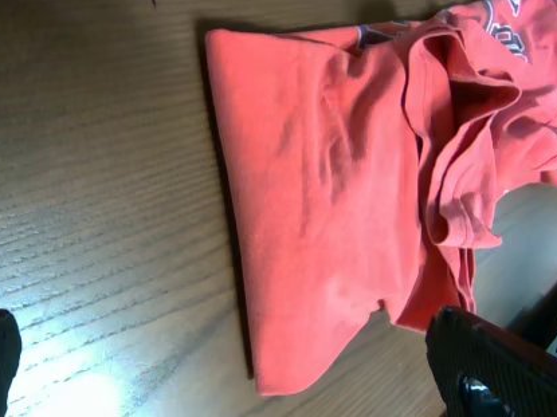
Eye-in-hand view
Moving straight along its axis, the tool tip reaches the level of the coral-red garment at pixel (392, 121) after 15.6 cm.
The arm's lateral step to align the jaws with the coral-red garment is 9.2 cm right.
